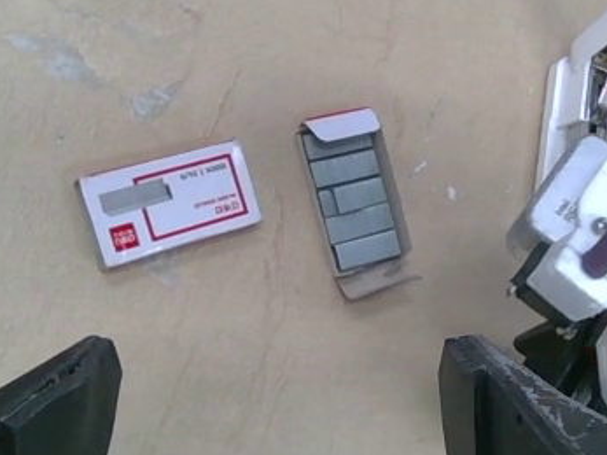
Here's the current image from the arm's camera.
What's the camera depth reading for pixel [72, 261]? Roughly is fine.
~31 cm.

Give the depth of pixel [389, 284] relative to the camera. Roughly is fine.
~36 cm.

what's the real distance pixel [410, 119] to pixel [72, 261]
Roughly is fine.
~18 cm.

